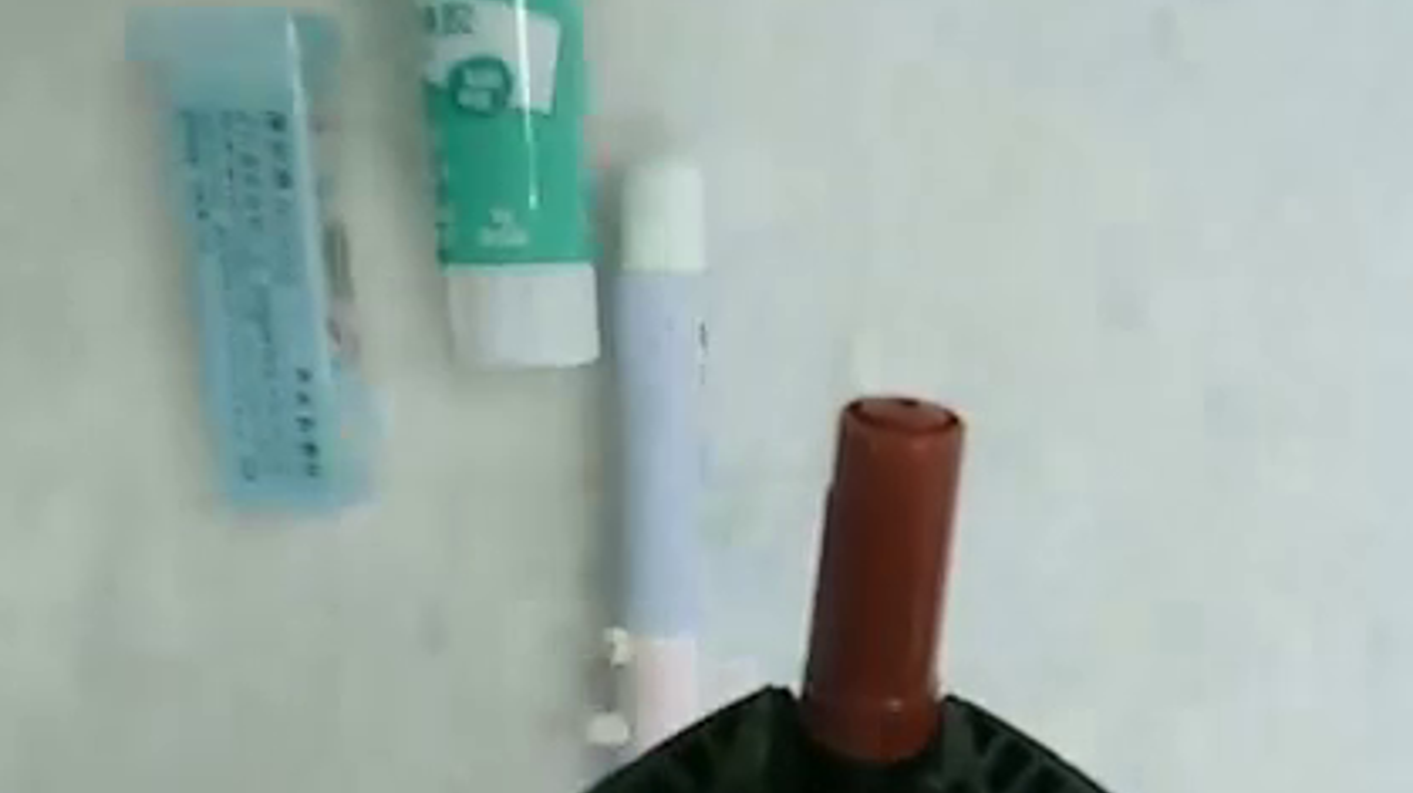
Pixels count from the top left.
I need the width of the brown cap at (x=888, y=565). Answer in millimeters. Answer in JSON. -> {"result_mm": 11}
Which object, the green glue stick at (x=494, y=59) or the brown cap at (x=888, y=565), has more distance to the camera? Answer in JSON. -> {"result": "green glue stick"}
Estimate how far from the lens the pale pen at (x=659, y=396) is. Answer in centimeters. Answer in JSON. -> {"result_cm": 23.9}
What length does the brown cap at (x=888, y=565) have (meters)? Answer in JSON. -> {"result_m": 0.032}
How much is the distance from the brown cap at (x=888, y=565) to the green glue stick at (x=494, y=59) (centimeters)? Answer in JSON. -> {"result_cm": 11.7}
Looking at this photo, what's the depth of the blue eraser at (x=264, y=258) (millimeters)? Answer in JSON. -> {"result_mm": 220}
